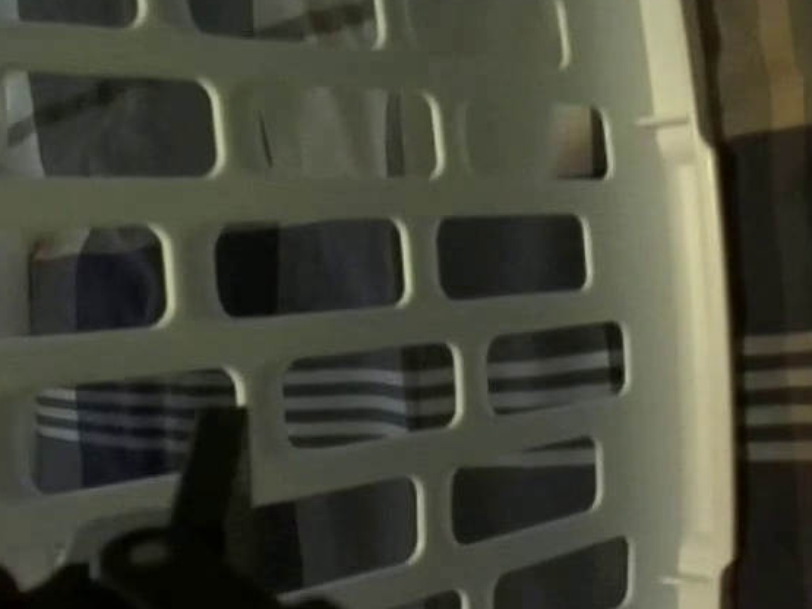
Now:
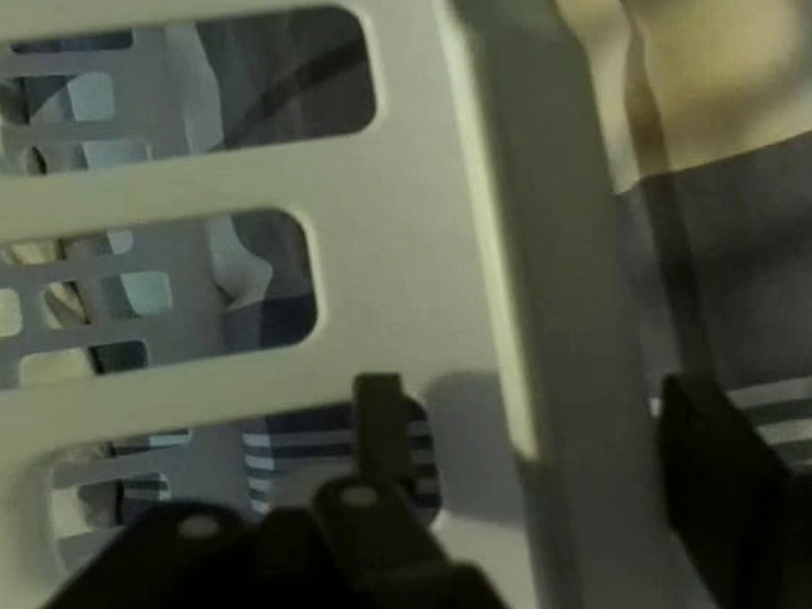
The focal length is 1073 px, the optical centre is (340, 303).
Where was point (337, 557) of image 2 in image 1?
on the gripper
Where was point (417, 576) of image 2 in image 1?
on the gripper
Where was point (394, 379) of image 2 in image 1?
moved
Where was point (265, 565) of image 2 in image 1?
on the gripper
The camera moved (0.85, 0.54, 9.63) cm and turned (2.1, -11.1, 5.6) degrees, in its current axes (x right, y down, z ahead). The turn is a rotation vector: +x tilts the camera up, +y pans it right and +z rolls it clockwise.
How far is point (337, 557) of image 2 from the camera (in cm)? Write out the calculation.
Match in image 1: it moves with the camera, so can't triangulate
Depth by eye ≈ 11.4 cm
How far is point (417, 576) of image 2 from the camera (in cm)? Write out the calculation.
Match in image 1: it moves with the camera, so can't triangulate
Depth by eye ≈ 10.3 cm
